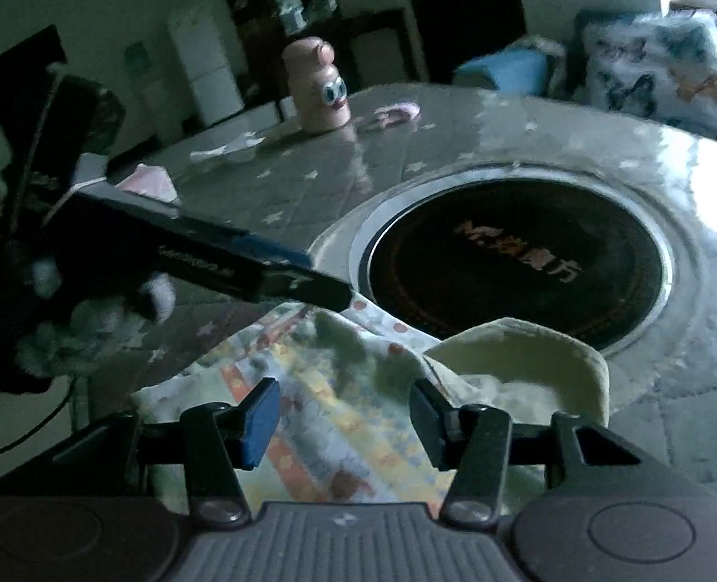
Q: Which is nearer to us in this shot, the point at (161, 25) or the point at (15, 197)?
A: That would be the point at (15, 197).
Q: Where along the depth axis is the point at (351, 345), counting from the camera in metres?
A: Maybe 0.241 meters.
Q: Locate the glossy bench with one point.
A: I don't see the glossy bench anywhere in the frame.
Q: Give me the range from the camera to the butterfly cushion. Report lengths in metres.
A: Depth: 1.060 meters.
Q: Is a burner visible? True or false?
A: true
